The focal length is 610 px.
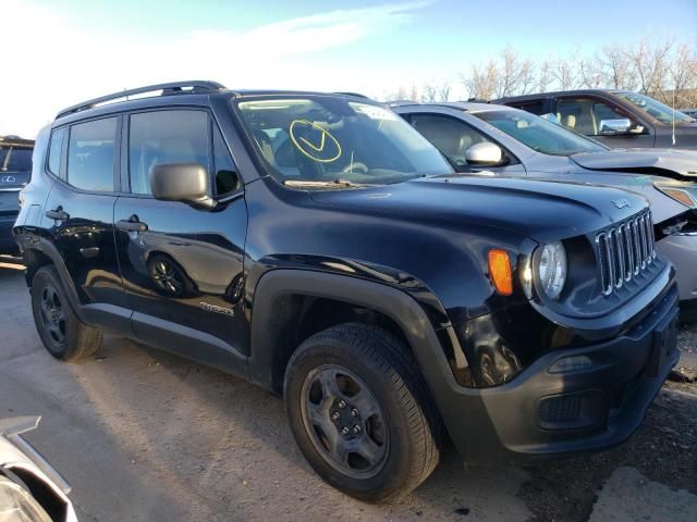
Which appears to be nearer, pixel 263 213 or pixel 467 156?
pixel 263 213

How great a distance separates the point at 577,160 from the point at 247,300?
3.43 meters

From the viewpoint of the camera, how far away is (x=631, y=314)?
241 centimetres

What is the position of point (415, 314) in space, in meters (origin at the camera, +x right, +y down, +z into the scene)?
(0.25, 0.20, 2.31)

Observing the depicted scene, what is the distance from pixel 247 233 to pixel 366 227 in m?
0.70

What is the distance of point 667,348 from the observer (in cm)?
271

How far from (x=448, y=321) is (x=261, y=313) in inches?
39.2

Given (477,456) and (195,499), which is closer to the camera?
(477,456)

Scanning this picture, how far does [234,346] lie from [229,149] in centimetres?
102

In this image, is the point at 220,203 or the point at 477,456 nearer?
the point at 477,456

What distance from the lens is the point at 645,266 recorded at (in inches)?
115

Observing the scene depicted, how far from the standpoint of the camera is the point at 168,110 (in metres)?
3.59

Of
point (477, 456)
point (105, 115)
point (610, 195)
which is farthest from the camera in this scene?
point (105, 115)

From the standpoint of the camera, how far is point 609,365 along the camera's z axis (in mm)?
2262

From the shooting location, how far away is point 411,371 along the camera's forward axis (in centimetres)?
245

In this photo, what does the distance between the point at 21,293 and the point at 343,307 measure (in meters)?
5.99

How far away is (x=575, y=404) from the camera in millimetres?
2275

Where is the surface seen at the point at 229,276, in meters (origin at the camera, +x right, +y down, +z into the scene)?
(-0.59, 0.08, 3.01)

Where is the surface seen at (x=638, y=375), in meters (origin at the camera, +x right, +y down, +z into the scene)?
(1.17, 0.46, 2.46)

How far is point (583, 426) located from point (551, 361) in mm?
331

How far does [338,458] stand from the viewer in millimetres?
2801

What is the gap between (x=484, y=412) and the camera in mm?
2268

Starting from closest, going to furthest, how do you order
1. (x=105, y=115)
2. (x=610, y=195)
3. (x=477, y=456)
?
(x=477, y=456), (x=610, y=195), (x=105, y=115)
